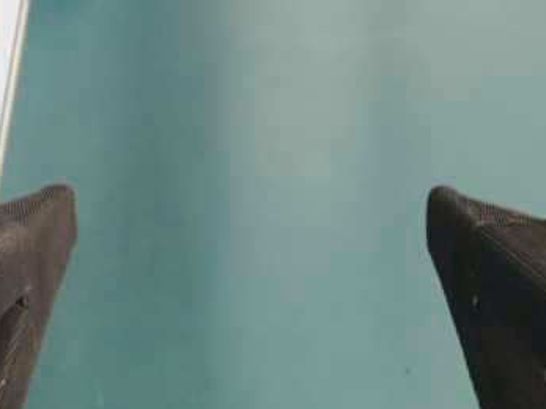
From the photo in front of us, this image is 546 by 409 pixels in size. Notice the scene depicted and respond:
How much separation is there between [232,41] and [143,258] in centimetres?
7.5

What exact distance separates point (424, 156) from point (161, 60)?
0.075 m

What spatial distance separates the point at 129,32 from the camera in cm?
27.0

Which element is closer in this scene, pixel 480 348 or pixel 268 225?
pixel 480 348

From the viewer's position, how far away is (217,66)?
0.888 feet

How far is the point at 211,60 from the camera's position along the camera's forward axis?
272mm

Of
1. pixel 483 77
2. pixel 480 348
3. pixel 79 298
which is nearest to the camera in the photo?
pixel 480 348

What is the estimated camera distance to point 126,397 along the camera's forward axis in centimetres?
21.4

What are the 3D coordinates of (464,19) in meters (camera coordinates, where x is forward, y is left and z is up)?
(0.306, -0.059, 0.057)

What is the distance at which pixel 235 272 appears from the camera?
0.236m

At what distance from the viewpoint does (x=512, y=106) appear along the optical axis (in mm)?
289

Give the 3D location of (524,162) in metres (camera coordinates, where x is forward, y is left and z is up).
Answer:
(0.277, -0.070, 0.012)

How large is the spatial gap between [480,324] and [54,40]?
0.159 metres

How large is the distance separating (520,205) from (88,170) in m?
0.114

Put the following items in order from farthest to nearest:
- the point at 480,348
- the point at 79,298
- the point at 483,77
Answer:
1. the point at 483,77
2. the point at 79,298
3. the point at 480,348

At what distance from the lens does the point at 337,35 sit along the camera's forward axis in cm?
28.8

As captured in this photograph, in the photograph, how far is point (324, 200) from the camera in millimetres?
254

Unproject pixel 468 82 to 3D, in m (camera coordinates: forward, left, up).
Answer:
(0.290, -0.057, 0.036)

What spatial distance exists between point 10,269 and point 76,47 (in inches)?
5.58

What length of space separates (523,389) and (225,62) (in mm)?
159

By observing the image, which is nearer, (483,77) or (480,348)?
(480,348)

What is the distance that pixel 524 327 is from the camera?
12.5 centimetres

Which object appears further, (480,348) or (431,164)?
(431,164)
